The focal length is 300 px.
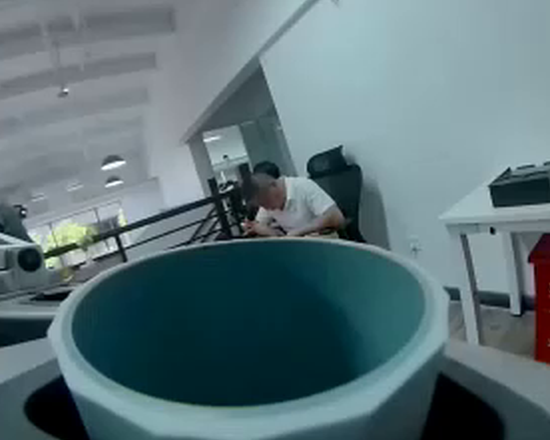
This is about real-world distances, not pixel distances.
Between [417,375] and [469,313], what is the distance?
1.320 metres

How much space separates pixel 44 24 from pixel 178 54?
1971mm

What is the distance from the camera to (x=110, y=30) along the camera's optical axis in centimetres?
298.9

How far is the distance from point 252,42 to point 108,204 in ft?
13.852

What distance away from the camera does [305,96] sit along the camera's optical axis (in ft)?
7.159

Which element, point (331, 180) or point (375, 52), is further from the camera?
point (331, 180)

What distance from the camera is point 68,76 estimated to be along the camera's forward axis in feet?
12.160

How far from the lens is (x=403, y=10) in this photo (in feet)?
4.168

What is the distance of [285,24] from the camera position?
193.2 cm

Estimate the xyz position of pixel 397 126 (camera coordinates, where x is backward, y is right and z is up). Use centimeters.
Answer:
(-164.7, 72.7, 53.4)

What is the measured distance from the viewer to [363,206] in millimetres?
2175

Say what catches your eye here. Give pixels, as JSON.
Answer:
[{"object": "cup", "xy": [248, 429]}]

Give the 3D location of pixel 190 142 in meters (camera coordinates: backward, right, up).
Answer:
(-5.000, -1.484, 1.340)

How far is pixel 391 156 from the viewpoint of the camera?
5.837 ft

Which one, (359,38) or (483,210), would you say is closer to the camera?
(483,210)

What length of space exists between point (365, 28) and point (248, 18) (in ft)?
3.968

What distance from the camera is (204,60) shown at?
316.3cm

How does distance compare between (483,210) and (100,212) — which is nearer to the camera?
(483,210)
